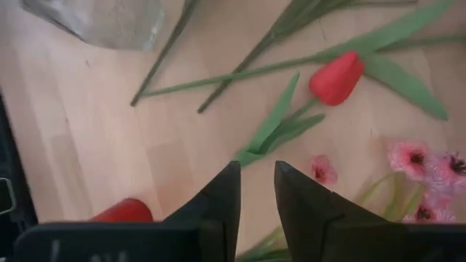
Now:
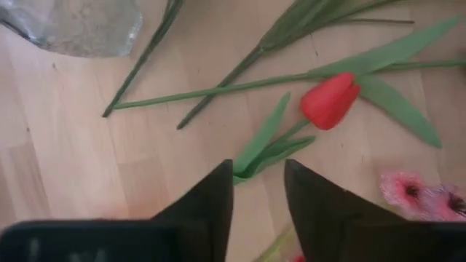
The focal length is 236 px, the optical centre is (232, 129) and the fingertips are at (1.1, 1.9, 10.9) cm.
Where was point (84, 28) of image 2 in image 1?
[117, 24]
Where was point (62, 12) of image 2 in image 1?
[101, 11]
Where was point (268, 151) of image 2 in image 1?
[280, 129]
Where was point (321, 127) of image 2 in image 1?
[330, 104]
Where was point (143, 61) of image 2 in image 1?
[165, 54]
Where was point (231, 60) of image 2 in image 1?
[244, 48]
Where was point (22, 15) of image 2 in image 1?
[68, 14]
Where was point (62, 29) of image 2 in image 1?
[100, 26]
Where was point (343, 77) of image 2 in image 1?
[347, 57]
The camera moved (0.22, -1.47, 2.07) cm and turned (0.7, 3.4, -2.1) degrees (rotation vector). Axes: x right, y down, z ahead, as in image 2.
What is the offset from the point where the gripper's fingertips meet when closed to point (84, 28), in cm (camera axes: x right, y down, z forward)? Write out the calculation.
Match in image 1: (117, 24)
Lens distortion: small
Corrected for the turn = (117, 24) rotated by (-0.7, -3.4, 2.1) degrees = (104, 20)
Shift in x = 104 - 84 = 20 px
Pixels from centre = 104 - 232 = -128 px
Depth = (focal length * move right - pixels from centre * move ahead) / shift = (236 * 0.22 - (-128) * 2.07) / 20 = (51.92 - (-264.96)) / 20 = 316.88 / 20 = 15.8 cm
Right of the camera ≈ -10.0 cm
Down from the camera ≈ -6.9 cm
Offset = (right, down, depth) - fingertips = (-10.0, -6.9, 15.8) - (1.1, 1.9, 10.9) = (-11.1, -8.8, 4.9) cm
Between the fingers? no
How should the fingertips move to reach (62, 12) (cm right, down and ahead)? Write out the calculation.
Match in image 1: (101, 11)
Lens distortion: small
Corrected for the turn = (101, 11) rotated by (-0.7, -3.4, 2.1) degrees = (88, 5)
Shift in x = 88 - 62 = 26 px
Pixels from centre = 88 - 232 = -144 px
Depth = (focal length * move right - pixels from centre * move ahead) / shift = (236 * 0.22 - (-144) * 2.07) / 26 = (51.92 - (-298.08)) / 26 = 350 / 26 = 13.5 cm
Right of the camera = (x - centre x) * depth / focal length = (62 - 232) * 13.5 / 236 = -9.7 cm
Down from the camera = (y - centre y) * depth / focal length = (12 - 129) * 13.5 / 236 = -6.7 cm
Offset = (right, down, depth) - fingertips = (-9.7, -6.7, 13.5) - (1.1, 1.9, 10.9) = (-10.8, -8.6, 2.6) cm
Between the fingers? no
